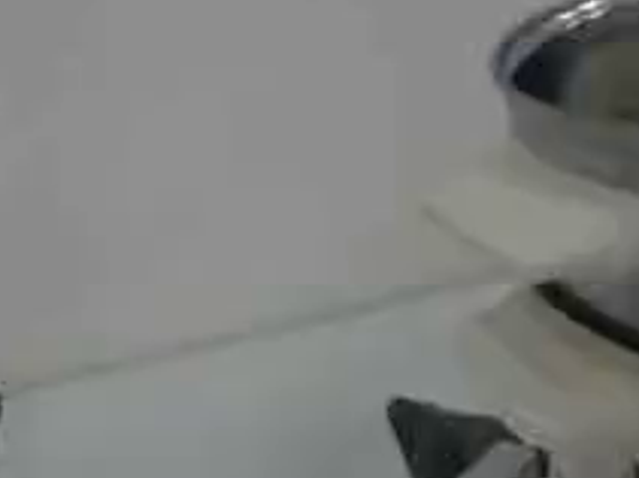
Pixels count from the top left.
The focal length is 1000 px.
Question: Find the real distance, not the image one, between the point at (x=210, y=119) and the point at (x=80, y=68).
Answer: 9.0 centimetres.

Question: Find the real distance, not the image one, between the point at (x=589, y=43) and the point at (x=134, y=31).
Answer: 28.0 centimetres.

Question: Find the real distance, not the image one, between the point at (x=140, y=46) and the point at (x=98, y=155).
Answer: 7.7 centimetres.

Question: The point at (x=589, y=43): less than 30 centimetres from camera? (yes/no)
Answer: No.

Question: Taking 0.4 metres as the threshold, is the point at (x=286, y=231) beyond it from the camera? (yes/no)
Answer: Yes.

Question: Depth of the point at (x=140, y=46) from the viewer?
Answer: 61.6 centimetres.

